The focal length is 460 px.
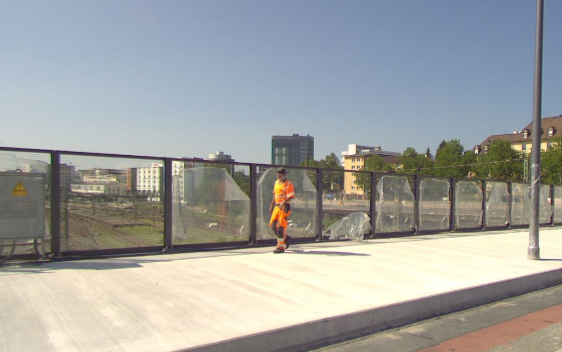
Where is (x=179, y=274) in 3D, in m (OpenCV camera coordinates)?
(-1.54, 1.45, 7.21)

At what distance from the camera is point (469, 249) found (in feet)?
34.7

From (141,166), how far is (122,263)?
2.09m

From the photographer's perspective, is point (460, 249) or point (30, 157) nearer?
point (30, 157)

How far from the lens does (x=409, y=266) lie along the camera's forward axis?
27.0 feet

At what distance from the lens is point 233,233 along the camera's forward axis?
10203 mm

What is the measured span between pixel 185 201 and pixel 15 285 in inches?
156

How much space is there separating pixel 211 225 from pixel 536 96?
7515 millimetres

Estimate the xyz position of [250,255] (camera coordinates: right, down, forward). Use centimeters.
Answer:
(-59, 150, 913)

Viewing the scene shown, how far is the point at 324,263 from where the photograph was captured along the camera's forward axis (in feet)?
27.3

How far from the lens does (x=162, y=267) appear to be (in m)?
7.66

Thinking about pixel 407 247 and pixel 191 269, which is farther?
pixel 407 247

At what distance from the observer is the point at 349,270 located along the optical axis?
778 centimetres

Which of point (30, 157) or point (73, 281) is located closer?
point (73, 281)

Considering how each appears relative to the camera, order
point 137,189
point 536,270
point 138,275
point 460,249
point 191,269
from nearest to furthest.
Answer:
1. point 138,275
2. point 191,269
3. point 536,270
4. point 137,189
5. point 460,249

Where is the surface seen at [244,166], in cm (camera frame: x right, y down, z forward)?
(-81, -20, 1064)

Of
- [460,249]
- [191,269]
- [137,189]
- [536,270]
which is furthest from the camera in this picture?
[460,249]

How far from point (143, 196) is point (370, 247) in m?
5.06

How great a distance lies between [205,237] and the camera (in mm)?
10048

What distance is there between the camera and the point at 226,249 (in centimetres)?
979

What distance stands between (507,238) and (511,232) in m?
2.14

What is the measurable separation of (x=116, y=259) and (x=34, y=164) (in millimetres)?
2044

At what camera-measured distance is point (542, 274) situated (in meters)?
8.06
